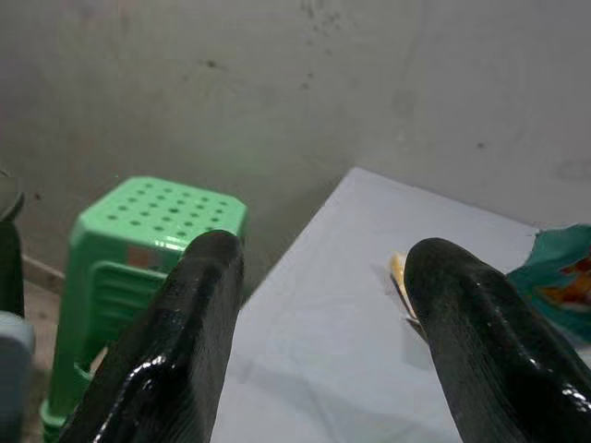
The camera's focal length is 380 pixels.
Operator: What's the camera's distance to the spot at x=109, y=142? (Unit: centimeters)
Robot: 94.2 cm
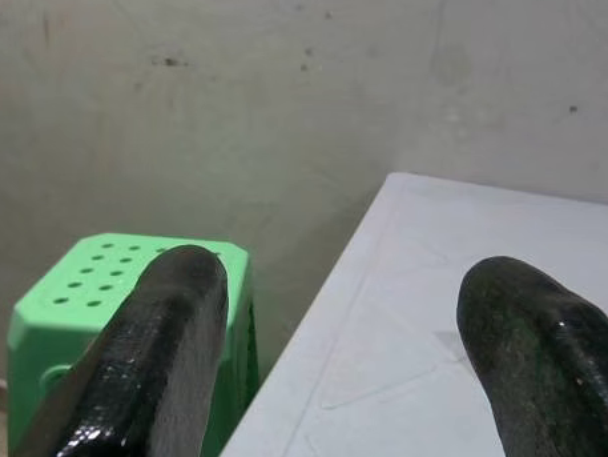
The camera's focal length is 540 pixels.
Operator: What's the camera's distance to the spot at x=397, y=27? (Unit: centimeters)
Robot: 80.7 cm
